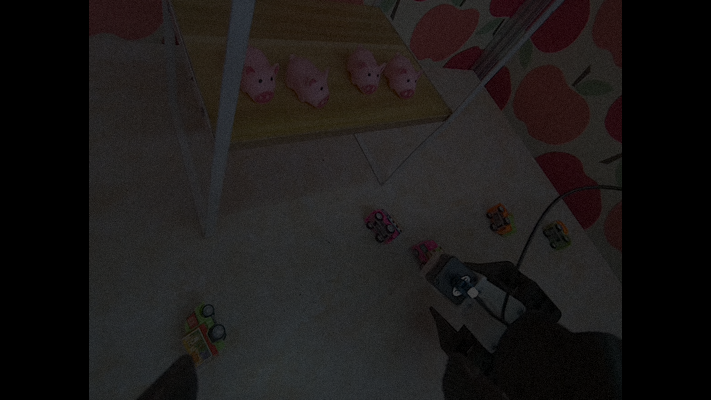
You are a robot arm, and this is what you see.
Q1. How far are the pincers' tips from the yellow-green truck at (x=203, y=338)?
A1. The Euclidean distance from the gripper fingertips to the yellow-green truck at (x=203, y=338) is 236 mm.

